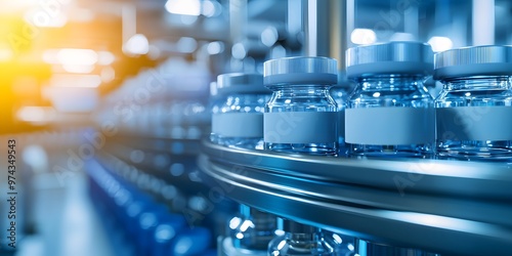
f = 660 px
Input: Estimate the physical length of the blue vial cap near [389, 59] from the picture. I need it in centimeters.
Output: Roughly 3.0 centimeters.
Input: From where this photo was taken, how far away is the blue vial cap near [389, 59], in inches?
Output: Looks like 8.8 inches.
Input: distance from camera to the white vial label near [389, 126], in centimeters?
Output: Around 22.4 centimeters.
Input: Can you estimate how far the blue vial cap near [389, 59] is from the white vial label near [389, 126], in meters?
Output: Roughly 0.023 meters in a straight line.
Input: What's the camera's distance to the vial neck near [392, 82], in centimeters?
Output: It's about 24.2 centimeters away.
